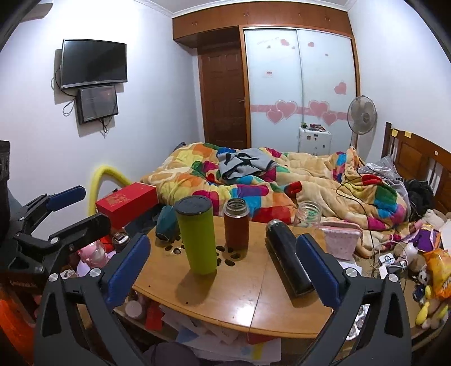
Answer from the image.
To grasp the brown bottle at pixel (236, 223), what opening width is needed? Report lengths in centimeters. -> Maybe 5.6 cm.
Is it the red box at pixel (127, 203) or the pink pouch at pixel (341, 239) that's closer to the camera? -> The pink pouch is the nearer one.
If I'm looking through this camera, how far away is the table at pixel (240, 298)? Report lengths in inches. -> About 11.6 in.
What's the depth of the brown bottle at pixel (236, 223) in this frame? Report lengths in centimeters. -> Close to 38.3 cm.
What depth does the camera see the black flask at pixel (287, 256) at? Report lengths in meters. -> Around 0.330 m.
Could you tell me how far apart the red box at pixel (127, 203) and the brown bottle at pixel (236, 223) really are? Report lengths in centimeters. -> The distance is about 49.5 cm.
